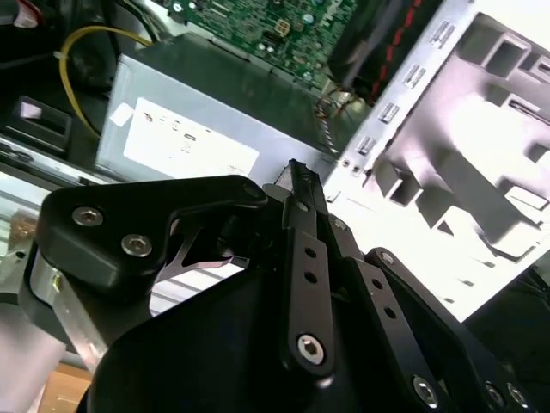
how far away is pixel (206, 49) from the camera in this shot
That's 0.292 m.
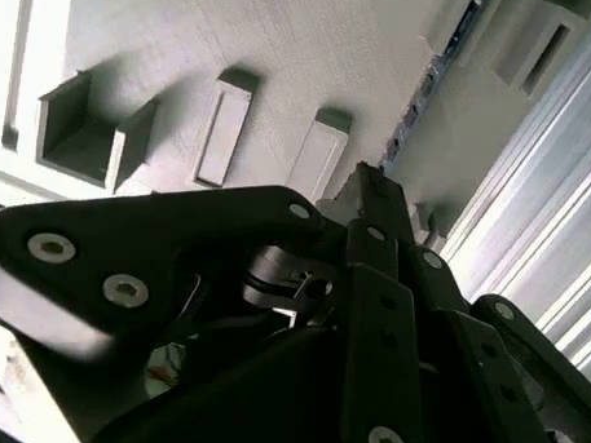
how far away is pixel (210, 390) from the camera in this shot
That's 0.071 m.
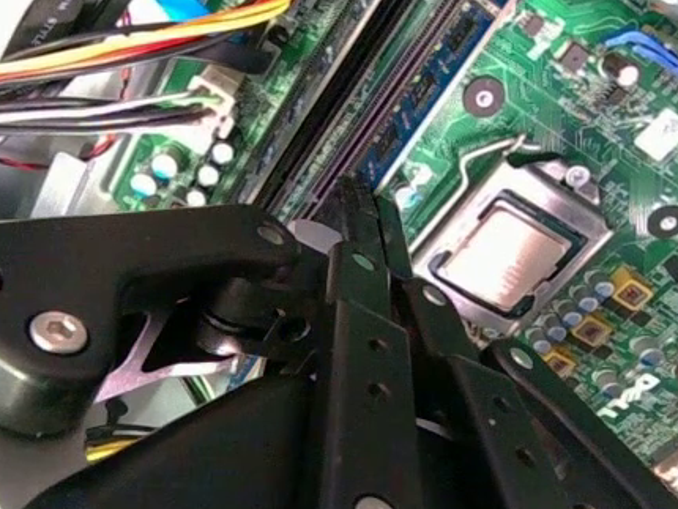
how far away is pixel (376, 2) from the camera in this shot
That's 0.146 m.
